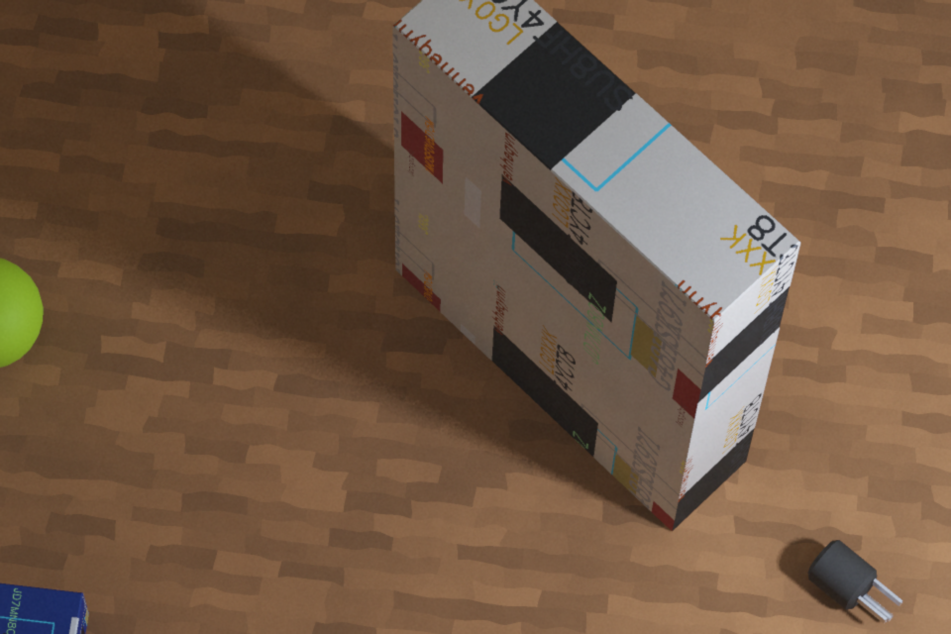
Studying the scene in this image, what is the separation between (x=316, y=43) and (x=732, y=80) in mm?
234

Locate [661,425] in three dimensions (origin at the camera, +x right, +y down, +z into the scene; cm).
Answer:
(9.3, 5.4, 180.3)

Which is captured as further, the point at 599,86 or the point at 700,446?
the point at 700,446

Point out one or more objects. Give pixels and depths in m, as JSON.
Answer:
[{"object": "plug", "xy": [849, 580], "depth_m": 1.875}]

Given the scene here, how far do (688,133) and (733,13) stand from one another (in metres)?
0.080

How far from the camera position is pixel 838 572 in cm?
187.6

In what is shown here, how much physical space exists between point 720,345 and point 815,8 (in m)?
0.404

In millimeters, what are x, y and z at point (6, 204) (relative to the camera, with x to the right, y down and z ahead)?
(-258, -62, 1980)

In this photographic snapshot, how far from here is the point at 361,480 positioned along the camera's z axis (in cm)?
192.1

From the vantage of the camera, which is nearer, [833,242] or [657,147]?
[657,147]

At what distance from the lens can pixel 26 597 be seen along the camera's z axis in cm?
185.5

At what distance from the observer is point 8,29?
2021 mm

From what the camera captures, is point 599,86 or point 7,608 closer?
point 599,86

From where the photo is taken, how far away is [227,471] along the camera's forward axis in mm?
1922

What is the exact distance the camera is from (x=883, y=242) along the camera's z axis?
6.494 ft

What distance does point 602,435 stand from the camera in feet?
6.195

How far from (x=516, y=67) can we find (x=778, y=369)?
332mm

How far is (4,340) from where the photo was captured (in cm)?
190.2
